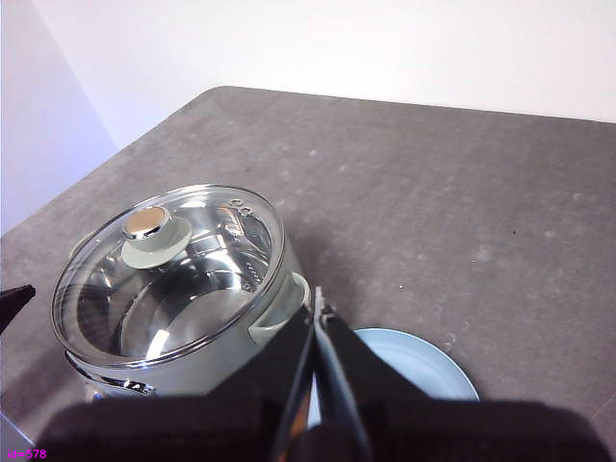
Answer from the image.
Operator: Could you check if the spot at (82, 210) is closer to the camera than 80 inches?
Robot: yes
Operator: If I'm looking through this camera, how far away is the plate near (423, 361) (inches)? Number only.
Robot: 17.5
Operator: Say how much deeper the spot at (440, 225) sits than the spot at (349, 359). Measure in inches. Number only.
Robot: 19.5
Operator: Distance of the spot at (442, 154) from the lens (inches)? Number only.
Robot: 27.6
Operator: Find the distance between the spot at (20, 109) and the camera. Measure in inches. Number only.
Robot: 52.4
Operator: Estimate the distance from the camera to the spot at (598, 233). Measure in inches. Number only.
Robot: 20.8
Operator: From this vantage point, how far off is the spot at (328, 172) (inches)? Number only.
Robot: 28.6
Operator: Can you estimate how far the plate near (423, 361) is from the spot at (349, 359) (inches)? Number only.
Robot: 15.0
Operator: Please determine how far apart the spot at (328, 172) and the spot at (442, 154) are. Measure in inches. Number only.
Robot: 7.3
